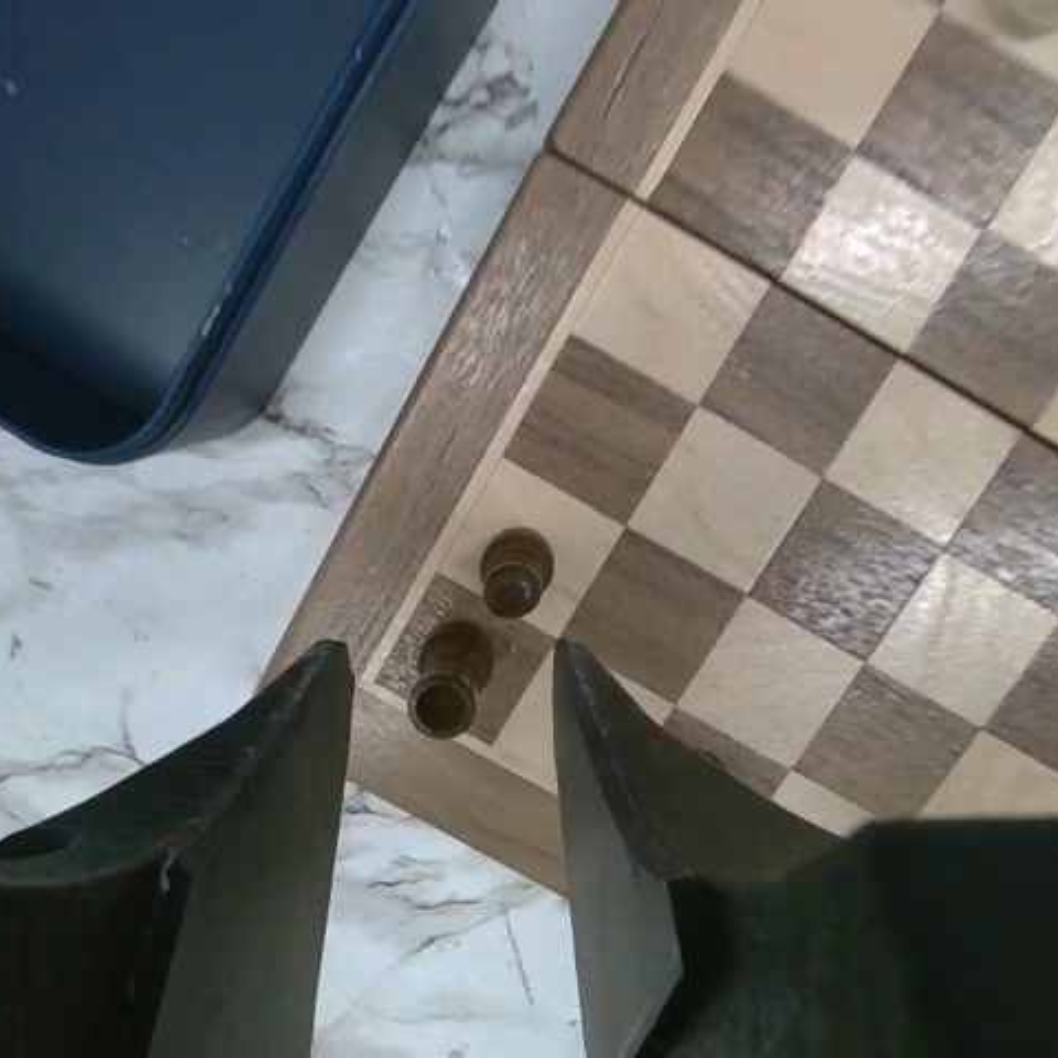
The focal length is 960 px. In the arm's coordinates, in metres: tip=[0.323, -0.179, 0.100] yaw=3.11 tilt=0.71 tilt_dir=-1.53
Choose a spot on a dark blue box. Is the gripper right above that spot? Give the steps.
Dark blue box: at (146, 148)
Going straight down, the gripper lands at: (475, 587)
Error right in the picture ~ -0.079 m
Error up in the picture ~ 0.097 m
Picture right, in the arm's axes = (cos(yaw), sin(yaw)) = (cos(3.11), sin(3.11)) = (-1.000, 0.032)
Picture up, in the arm's axes = (-sin(yaw), cos(yaw)) = (-0.032, -1.000)
Move = error right * picture right + error up * picture up = -0.079 * (-1.000, 0.032) + 0.097 * (-0.032, -1.000) = (0.076, -0.100) m
New position = tip + move = (0.323, -0.179) + (0.076, -0.100) = (0.399, -0.279) m
Distance to move = sqrt(0.076**2 + (-0.100)**2) = 0.126 m
Lined up (within 0.02 m)? 0.126 >= 0.02, so no
